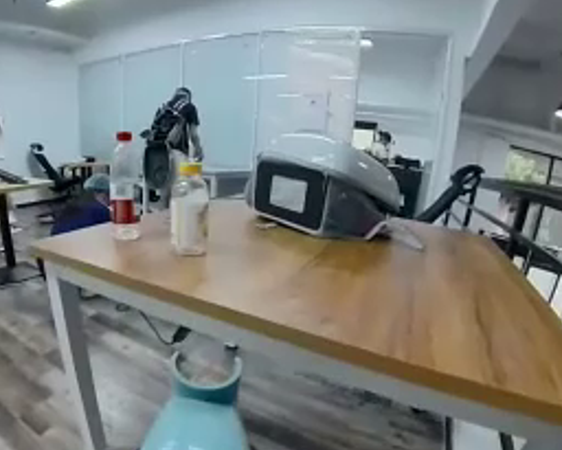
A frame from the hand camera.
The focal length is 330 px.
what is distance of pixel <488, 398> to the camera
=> 31.5 cm
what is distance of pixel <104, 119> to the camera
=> 472.7 cm
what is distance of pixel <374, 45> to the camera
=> 375.5 cm
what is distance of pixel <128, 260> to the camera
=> 54.3 cm
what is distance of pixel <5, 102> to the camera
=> 385.3 cm
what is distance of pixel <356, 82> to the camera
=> 354.8 cm
